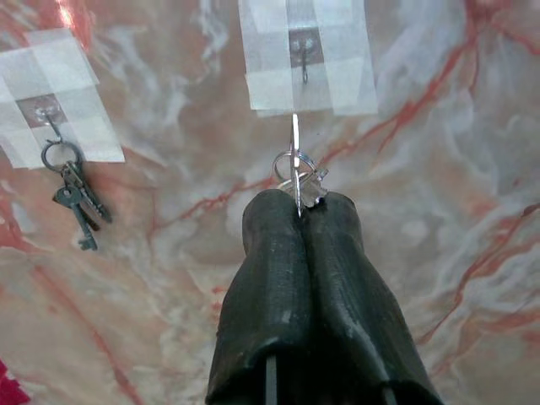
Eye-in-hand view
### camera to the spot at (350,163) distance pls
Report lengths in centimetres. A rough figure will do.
29 centimetres

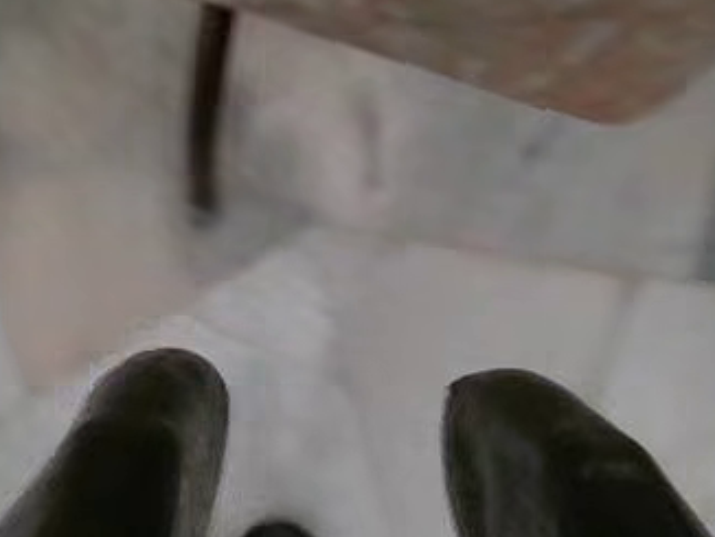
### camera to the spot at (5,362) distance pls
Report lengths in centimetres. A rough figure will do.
62 centimetres

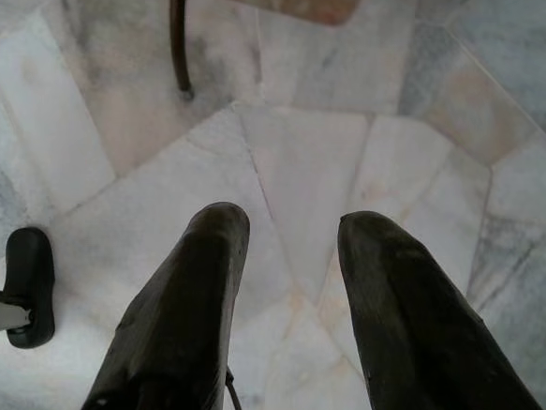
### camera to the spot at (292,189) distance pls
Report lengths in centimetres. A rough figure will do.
66 centimetres

